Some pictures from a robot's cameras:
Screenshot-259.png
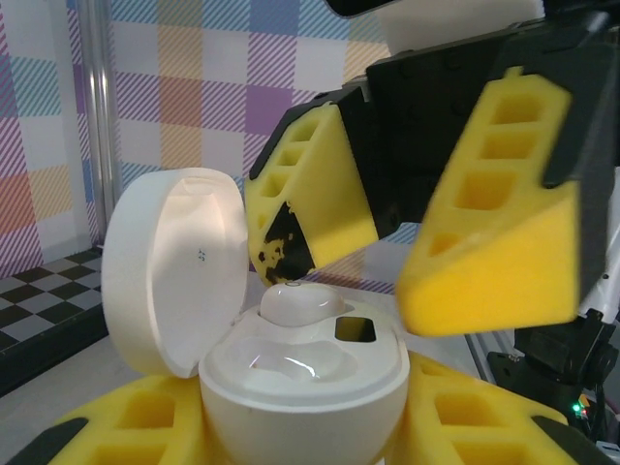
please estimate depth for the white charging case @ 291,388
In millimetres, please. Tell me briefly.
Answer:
The white charging case @ 291,388 sits 57 mm from the camera.
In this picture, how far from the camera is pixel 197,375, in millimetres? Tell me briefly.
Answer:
The distance between the lens and pixel 197,375 is 70 mm.
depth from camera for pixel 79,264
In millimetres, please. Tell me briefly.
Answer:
The distance between the lens and pixel 79,264 is 603 mm.
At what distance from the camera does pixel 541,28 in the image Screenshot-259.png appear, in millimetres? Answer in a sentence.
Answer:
From where the picture was taken, pixel 541,28 in the image Screenshot-259.png is about 101 mm away.
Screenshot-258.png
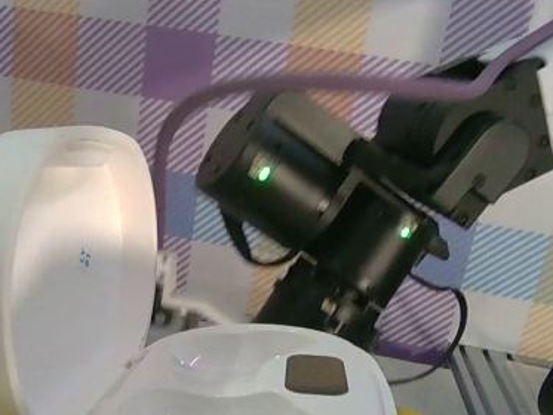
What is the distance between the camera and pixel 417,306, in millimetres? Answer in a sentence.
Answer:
The estimated depth of pixel 417,306 from the camera is 761 mm.
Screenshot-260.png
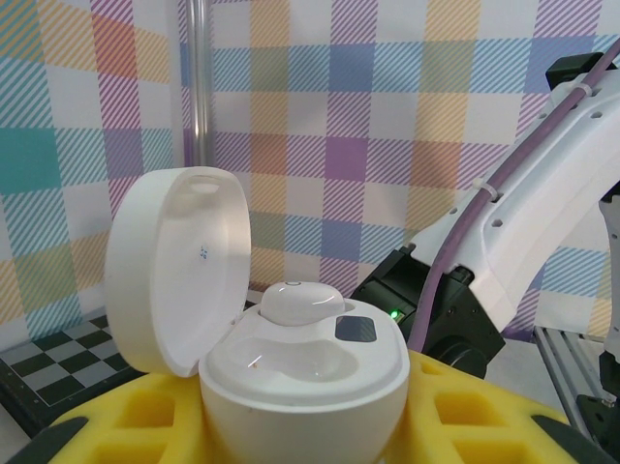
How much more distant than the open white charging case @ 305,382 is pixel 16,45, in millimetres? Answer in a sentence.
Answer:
Pixel 16,45 is more remote from the camera than the open white charging case @ 305,382 by 441 mm.
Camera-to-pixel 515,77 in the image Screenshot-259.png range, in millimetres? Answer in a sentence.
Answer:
Measured from the camera, pixel 515,77 in the image Screenshot-259.png is 91 mm away.
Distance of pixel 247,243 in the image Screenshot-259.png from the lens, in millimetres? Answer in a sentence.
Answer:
The camera is separated from pixel 247,243 in the image Screenshot-259.png by 111 mm.
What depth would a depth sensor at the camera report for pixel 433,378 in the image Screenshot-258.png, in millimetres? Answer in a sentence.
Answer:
Pixel 433,378 in the image Screenshot-258.png is at a depth of 667 mm.
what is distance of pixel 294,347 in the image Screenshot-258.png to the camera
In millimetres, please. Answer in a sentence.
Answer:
The distance from the camera to pixel 294,347 in the image Screenshot-258.png is 87 mm.
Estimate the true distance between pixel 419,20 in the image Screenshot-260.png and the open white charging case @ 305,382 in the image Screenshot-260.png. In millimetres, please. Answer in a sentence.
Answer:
Going straight from pixel 419,20 in the image Screenshot-260.png to the open white charging case @ 305,382 in the image Screenshot-260.png covers 772 mm.
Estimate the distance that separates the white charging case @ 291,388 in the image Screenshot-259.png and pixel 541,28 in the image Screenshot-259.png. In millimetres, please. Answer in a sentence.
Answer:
The direct distance between the white charging case @ 291,388 in the image Screenshot-259.png and pixel 541,28 in the image Screenshot-259.png works out to 111 mm.
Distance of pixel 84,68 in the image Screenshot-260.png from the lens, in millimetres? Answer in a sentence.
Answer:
The camera's distance to pixel 84,68 in the image Screenshot-260.png comes out to 593 mm.
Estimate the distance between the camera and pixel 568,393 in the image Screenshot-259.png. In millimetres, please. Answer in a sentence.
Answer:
The z-distance from the camera to pixel 568,393 in the image Screenshot-259.png is 412 mm.
